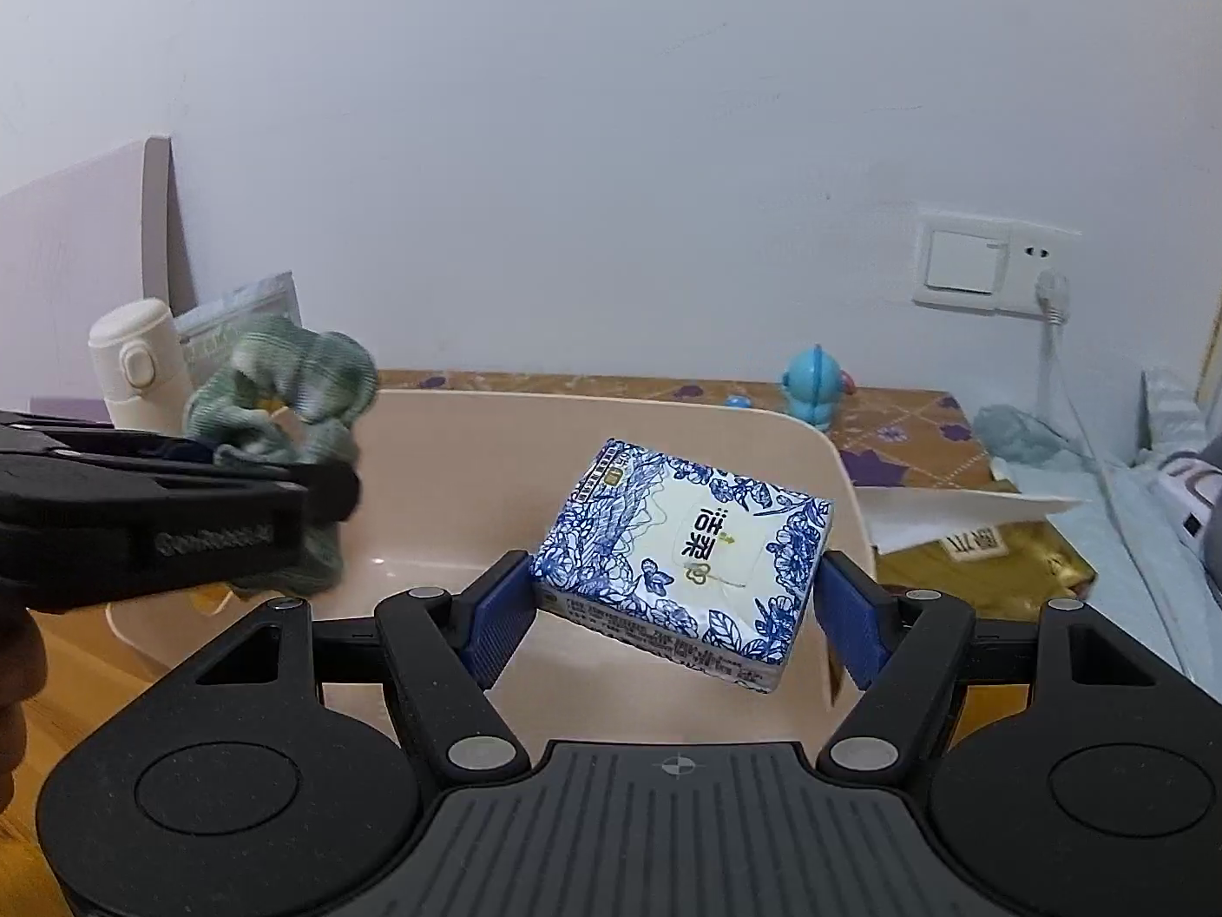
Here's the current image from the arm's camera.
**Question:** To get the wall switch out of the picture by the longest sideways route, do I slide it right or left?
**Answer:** Left

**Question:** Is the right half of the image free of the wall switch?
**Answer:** No

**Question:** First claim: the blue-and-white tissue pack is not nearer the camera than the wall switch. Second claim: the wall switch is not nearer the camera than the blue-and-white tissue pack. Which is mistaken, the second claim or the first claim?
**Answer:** The first claim

